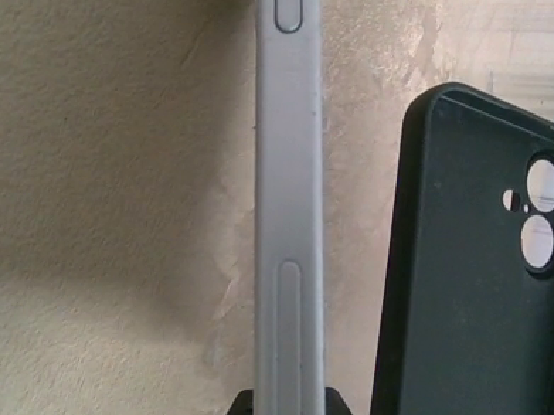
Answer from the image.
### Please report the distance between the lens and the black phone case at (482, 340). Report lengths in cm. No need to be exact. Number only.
15

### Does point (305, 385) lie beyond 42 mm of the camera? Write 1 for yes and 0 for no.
1

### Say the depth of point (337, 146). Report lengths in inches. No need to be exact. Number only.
8

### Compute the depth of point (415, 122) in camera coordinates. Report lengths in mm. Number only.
144

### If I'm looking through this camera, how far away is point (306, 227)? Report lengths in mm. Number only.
70

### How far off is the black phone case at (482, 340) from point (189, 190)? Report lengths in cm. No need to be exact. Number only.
9

